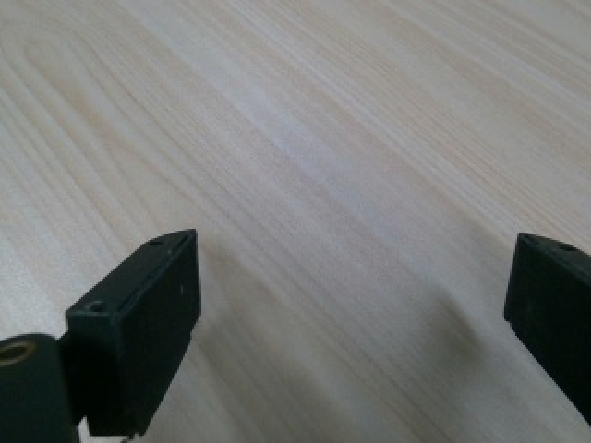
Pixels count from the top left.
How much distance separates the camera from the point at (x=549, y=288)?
roughly 0.077 m
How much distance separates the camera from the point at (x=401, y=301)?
roughly 0.114 m
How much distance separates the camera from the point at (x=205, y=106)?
roughly 0.139 m
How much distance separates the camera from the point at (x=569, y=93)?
roughly 0.147 m
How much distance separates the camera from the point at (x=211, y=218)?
roughly 0.122 m
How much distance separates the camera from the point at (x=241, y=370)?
roughly 0.106 m
